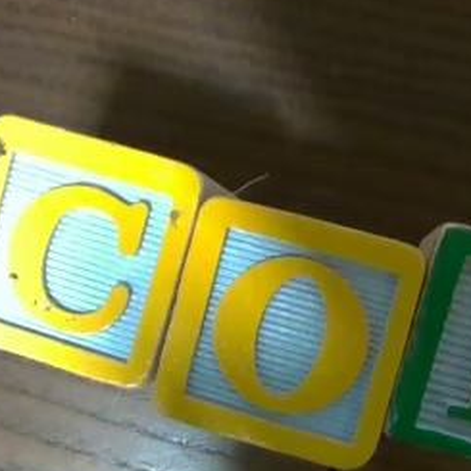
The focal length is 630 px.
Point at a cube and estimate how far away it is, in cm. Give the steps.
Position in the image: (297, 300)
Endpoints: (177, 301), (399, 363)
Apparent span = sqrt((399 - 177)**2 + (363 - 301)**2) = 230 px
True span ~ 2.9 cm
Distance from the camera = focal length * true span / apparent span = 630 * 2.9 / 230 = 7.9 cm
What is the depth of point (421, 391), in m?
0.078
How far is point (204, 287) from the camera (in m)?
0.080
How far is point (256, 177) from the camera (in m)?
0.108
